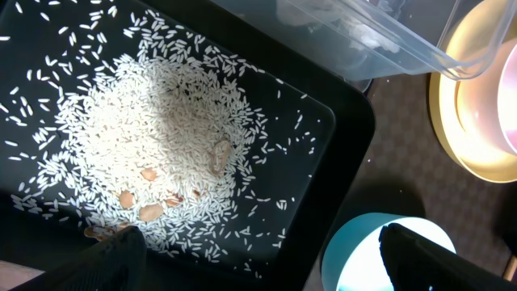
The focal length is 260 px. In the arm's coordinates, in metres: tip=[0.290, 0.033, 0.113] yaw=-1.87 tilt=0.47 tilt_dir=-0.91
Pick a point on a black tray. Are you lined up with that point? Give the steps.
Black tray: at (271, 57)
Going straight down, the gripper lands at: (217, 177)
Offset right in the image ≈ 0.038 m
Offset up in the image ≈ 0.092 m
Image right, in the arm's axes = (cos(yaw), sin(yaw)) = (cos(-1.87), sin(-1.87)) = (-0.295, -0.956)
Image up, in the arm's axes = (-sin(yaw), cos(yaw)) = (0.956, -0.295)
Move = offset right × image right + offset up × image up = 0.038 × (-0.295, -0.956) + 0.092 × (0.956, -0.295) = (0.077, -0.063) m
New position = tip + move = (0.290, 0.033) + (0.077, -0.063) = (0.367, -0.030) m
Length of the move = √(0.077² + (-0.063)²) = 0.099 m
Lined up (within 0.02 m)? 0.099 ≥ 0.02, so no
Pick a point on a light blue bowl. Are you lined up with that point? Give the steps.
Light blue bowl: at (361, 259)
Going straight down, the gripper lands at: (217, 177)
Offset right in the image ≈ 0.138 m
Offset up in the image ≈ -0.086 m
Image right, in the arm's axes = (cos(yaw), sin(yaw)) = (cos(-1.87), sin(-1.87)) = (-0.295, -0.956)
Image up, in the arm's axes = (-sin(yaw), cos(yaw)) = (0.956, -0.295)
Move = offset right × image right + offset up × image up = 0.138 × (-0.295, -0.956) + (-0.086) × (0.956, -0.295) = (-0.123, -0.107) m
New position = tip + move = (0.290, 0.033) + (-0.123, -0.107) = (0.167, -0.074) m
Length of the move = √((-0.123)² + (-0.107)²) = 0.163 m
Lined up (within 0.02 m)? 0.163 ≥ 0.02, so no
